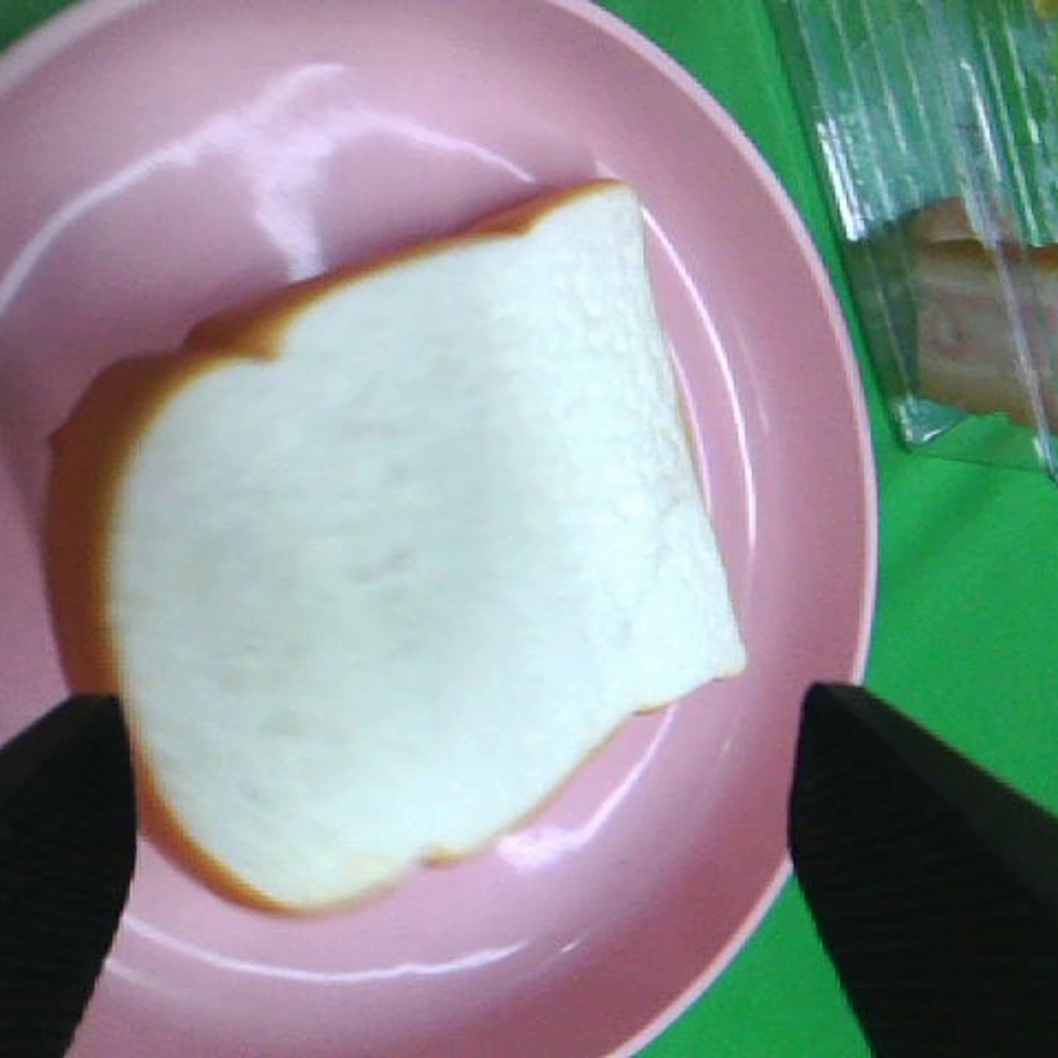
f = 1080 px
Q1. To head to the plate at x=168, y=159, should the bread slice at x=384, y=552 move down or up in the image?
A1. up

Q2. With the gripper camera fixed, should the plate at x=168, y=159 be shifted right or left to centre it horizontally?
A2. right

Q3. Does the bread slice at x=384, y=552 measure wider than 5 cm? (Y/N)
A3. Y.

Q4. Which way across the photo must the plate at x=168, y=159 be dragged so that it reaches the bread slice at x=384, y=552? Answer right or left.
A4. right

